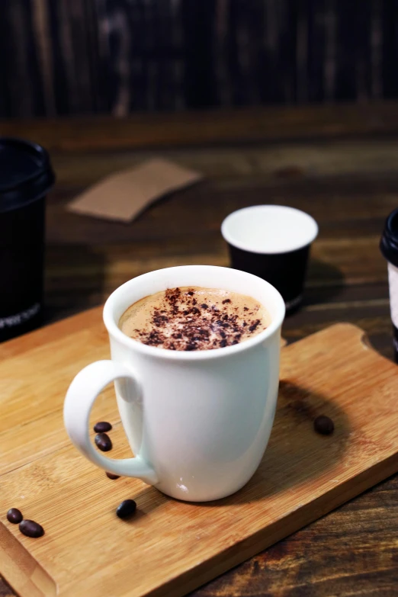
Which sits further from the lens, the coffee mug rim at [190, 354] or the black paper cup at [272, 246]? the black paper cup
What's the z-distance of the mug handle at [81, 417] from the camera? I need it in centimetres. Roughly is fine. 53cm
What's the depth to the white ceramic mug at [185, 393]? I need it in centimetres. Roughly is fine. 54cm
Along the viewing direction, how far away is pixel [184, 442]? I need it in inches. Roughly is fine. 22in
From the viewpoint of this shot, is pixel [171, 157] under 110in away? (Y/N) Y
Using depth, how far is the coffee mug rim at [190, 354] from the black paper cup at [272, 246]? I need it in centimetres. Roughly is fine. 32cm
